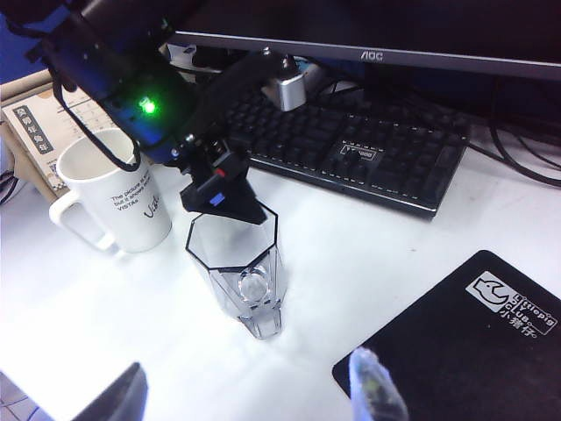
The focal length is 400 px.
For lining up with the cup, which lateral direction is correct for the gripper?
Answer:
Left
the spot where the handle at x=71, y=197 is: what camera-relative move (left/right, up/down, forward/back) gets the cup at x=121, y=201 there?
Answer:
4.6cm to the left, 0.3cm up, 0.9cm back
